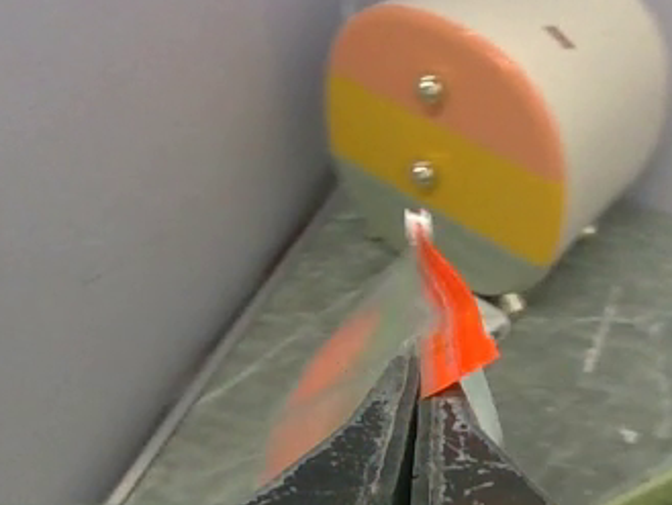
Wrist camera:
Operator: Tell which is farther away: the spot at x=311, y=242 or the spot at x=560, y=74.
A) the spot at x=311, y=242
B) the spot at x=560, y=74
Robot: A
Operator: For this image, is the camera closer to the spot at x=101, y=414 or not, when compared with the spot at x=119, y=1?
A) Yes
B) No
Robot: B
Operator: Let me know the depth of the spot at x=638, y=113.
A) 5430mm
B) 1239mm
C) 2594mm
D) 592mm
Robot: D
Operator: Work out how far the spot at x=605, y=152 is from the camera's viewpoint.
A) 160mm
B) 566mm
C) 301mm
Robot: B
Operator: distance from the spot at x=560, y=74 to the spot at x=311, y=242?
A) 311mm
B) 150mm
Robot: A
